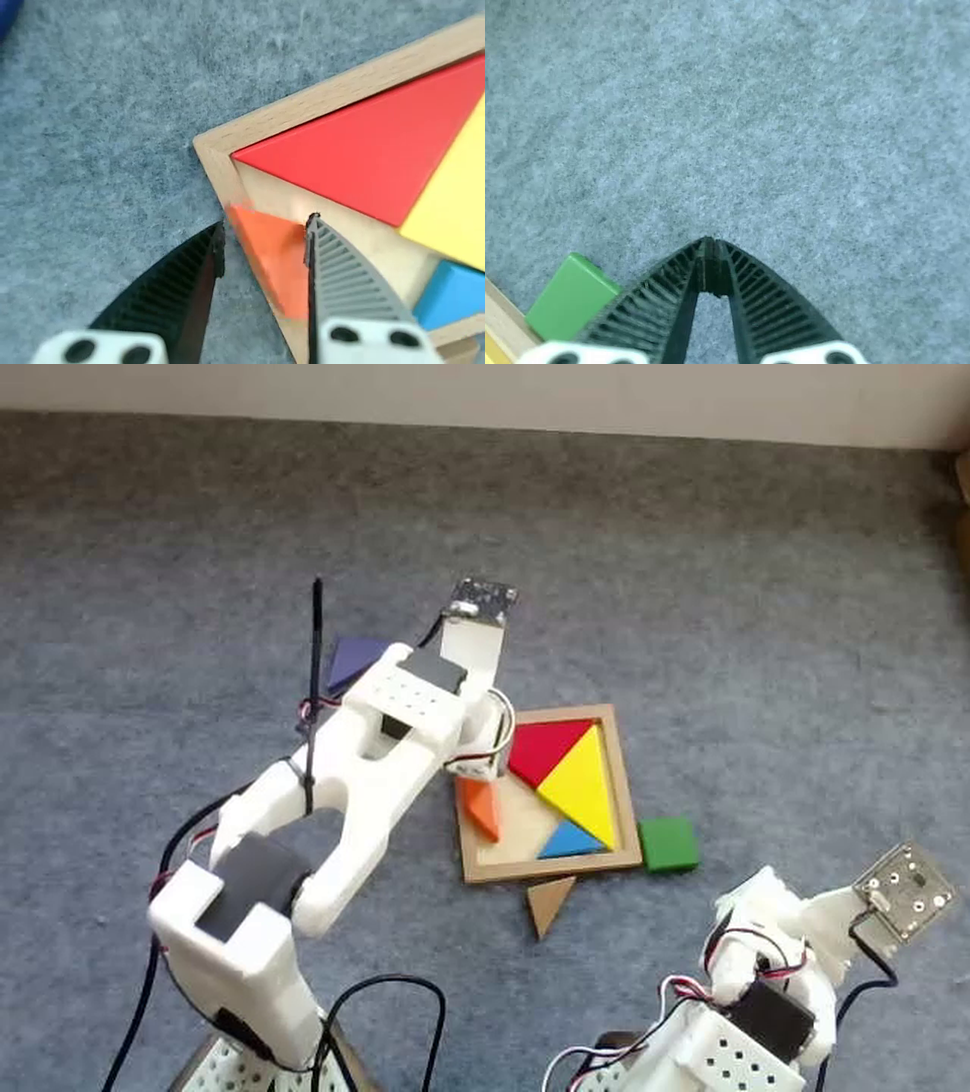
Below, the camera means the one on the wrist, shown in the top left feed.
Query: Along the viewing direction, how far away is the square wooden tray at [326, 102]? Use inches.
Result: Roughly 4.6 in.
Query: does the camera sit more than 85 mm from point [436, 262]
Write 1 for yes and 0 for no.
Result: 1
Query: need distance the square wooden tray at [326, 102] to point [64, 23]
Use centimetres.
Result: I'd say 9.2 cm.
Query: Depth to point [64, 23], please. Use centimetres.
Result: Around 11.6 cm.
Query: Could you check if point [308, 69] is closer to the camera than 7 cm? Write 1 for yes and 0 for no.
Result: 0
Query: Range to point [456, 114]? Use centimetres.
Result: Estimated at 11.6 cm.
